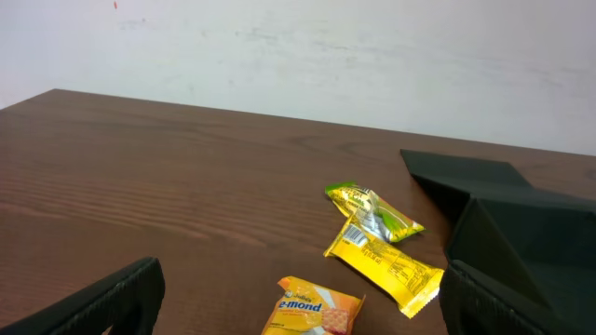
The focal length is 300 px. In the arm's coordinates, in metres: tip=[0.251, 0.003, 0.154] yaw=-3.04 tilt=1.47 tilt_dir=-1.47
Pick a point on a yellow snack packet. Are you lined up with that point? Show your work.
Yellow snack packet: at (404, 275)
Spot straight below the gripper: below the image
Error right in the image ~ 0.109 m
Error up in the image ~ 0.118 m
Image right, in the arm's axes = (cos(yaw), sin(yaw)) = (cos(-3.04), sin(-3.04)) = (-0.995, -0.101)
Image up, in the arm's axes = (-sin(yaw), cos(yaw)) = (0.101, -0.995)
Move = error right * image right + error up * image up = 0.109 * (-0.995, -0.101) + 0.118 * (0.101, -0.995) = (-0.097, -0.128) m
Goal = tip + move = (0.251, 0.003) + (-0.097, -0.128) = (0.154, -0.125) m
Distance to move = sqrt((-0.097)**2 + (-0.128)**2) = 0.161 m
Lined up (within 0.02 m)? 0.161 >= 0.02, so no
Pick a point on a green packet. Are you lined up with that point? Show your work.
Green packet: at (386, 222)
Spot straight below the gripper: below the image
Error right in the image ~ 0.109 m
Error up in the image ~ 0.187 m
Image right, in the arm's axes = (cos(yaw), sin(yaw)) = (cos(-3.04), sin(-3.04)) = (-0.995, -0.101)
Image up, in the arm's axes = (-sin(yaw), cos(yaw)) = (0.101, -0.995)
Move = error right * image right + error up * image up = 0.109 * (-0.995, -0.101) + 0.187 * (0.101, -0.995) = (-0.090, -0.197) m
Goal = tip + move = (0.251, 0.003) + (-0.090, -0.197) = (0.161, -0.194) m
Distance to move = sqrt((-0.090)**2 + (-0.197)**2) = 0.217 m
Lined up (within 0.02 m)? 0.217 >= 0.02, so no
